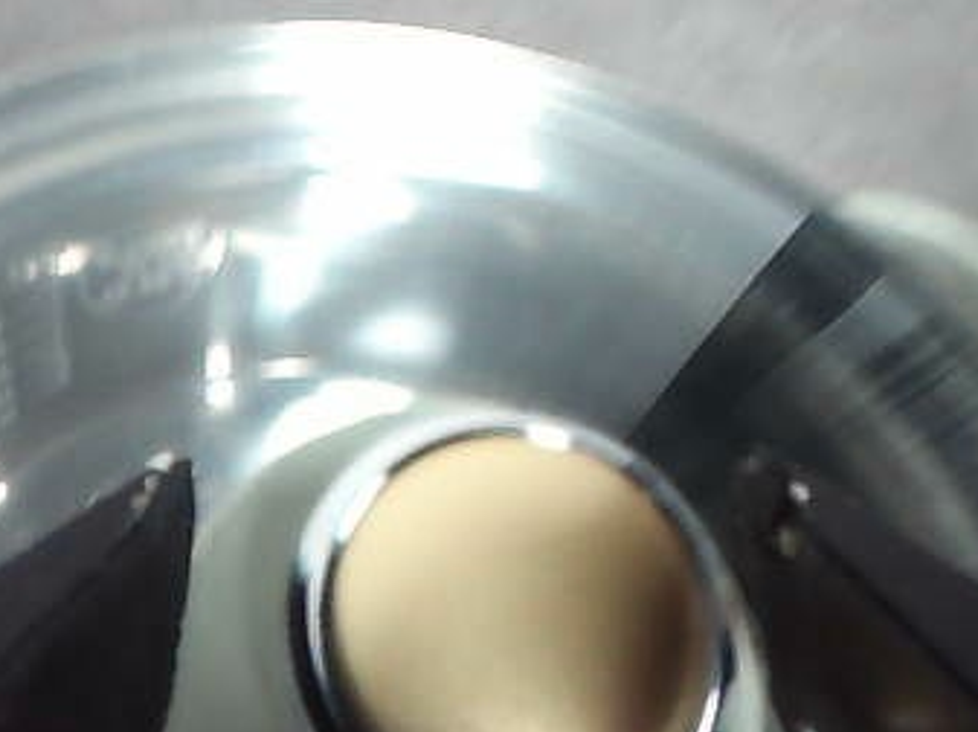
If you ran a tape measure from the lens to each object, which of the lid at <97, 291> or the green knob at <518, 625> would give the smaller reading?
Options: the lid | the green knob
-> the green knob
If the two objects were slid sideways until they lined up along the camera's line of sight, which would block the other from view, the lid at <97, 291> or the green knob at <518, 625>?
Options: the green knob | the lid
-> the green knob
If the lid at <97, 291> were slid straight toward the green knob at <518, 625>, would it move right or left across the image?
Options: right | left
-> right
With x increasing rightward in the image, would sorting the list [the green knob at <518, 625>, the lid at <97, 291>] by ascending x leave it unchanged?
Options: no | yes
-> no
